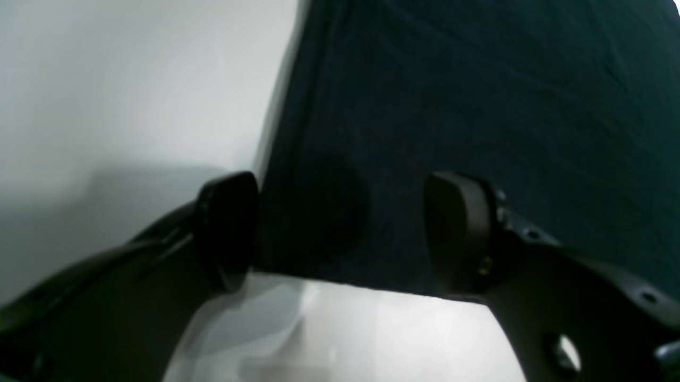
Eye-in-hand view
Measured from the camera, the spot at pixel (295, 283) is 11.0 centimetres away.
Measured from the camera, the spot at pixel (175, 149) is 10.3 centimetres away.
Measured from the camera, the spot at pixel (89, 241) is 9.1 centimetres away.
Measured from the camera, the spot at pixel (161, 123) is 10.4 centimetres away.
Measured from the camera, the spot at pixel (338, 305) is 11.2 centimetres away.
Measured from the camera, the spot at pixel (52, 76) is 9.7 centimetres away.
